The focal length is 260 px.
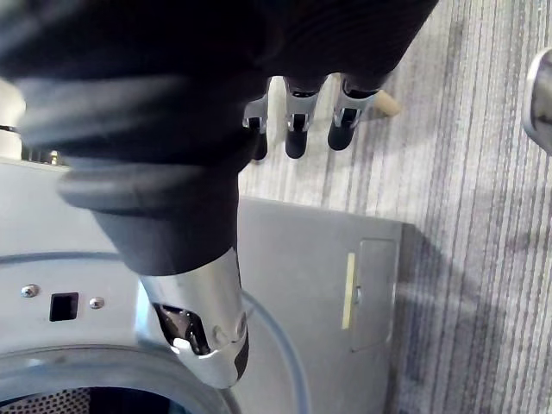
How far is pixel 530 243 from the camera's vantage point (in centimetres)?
30.0

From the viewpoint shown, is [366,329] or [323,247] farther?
[366,329]

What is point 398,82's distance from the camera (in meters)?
0.442

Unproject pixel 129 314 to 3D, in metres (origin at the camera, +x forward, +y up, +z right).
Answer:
(0.175, -0.064, -0.092)

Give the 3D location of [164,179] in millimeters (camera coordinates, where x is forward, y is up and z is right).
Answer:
(48, 7, -19)

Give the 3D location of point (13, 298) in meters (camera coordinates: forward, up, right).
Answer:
(0.141, -0.044, -0.138)

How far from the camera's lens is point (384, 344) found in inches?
14.99

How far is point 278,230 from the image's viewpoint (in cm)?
24.6

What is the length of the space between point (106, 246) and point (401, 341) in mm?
429

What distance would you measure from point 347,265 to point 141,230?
0.960 ft

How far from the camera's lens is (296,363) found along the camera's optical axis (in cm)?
27.3

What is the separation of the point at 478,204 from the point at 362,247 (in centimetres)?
16.7

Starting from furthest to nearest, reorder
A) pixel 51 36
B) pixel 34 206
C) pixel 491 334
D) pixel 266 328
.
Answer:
1. pixel 491 334
2. pixel 266 328
3. pixel 34 206
4. pixel 51 36

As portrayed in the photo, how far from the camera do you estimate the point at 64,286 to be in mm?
153

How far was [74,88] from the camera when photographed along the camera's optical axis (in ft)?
0.134

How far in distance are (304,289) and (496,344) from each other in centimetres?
26.0

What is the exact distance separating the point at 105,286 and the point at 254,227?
116mm

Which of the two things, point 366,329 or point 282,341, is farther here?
point 366,329

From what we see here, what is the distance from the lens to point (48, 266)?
0.147 meters

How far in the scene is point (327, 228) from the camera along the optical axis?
28.9 centimetres

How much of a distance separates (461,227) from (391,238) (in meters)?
0.091

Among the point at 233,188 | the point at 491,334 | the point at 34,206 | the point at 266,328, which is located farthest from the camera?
the point at 491,334

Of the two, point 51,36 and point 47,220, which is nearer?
point 51,36
